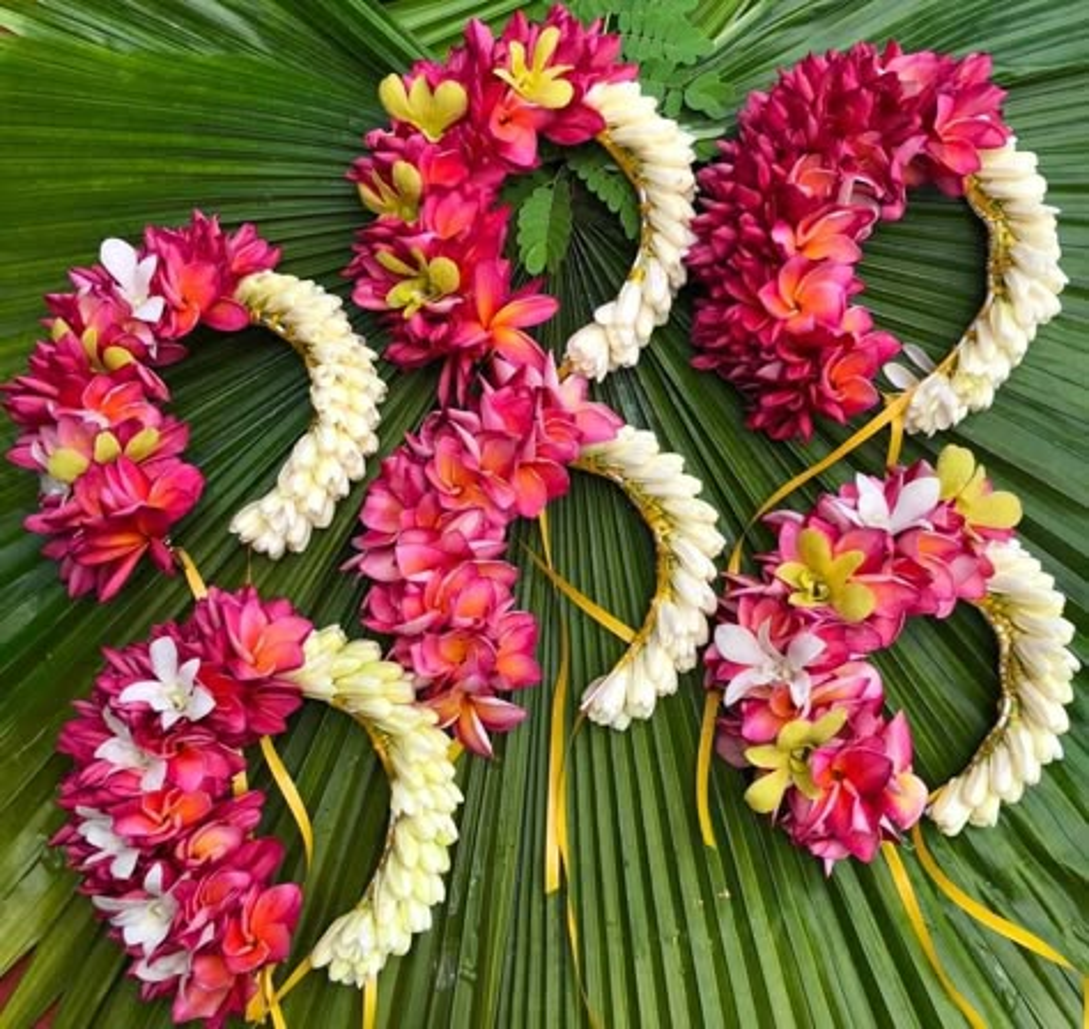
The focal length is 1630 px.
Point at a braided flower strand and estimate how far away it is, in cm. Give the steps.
Location: (410, 802)
Edges: (377, 646), (377, 972)
Span in the image = 972 - 646 = 326 px
Actual span ≈ 17.6 cm
Distance = focal length · actual span / span in the image = 1630 · 17.6 / 326 = 88.0 cm
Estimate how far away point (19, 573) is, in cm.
94.1
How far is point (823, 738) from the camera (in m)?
0.88
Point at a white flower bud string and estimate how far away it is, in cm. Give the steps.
Location: (658, 228)
Edges: (626, 366), (653, 99)
Span in the image = √((653 - 626)² + (366 - 99)²) = 268 px
Actual span ≈ 15.6 cm
Distance = focal length · actual span / span in the image = 1630 · 15.6 / 268 = 94.9 cm
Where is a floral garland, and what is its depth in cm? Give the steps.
Location: (867, 612)
Edges: (793, 841), (982, 469)
Span in the image = √((982 - 793)² + (841 - 469)²) = 417 px
Actual span ≈ 22.9 cm
Distance = focal length · actual span / span in the image = 1630 · 22.9 / 417 = 89.5 cm
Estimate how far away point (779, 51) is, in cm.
105.3
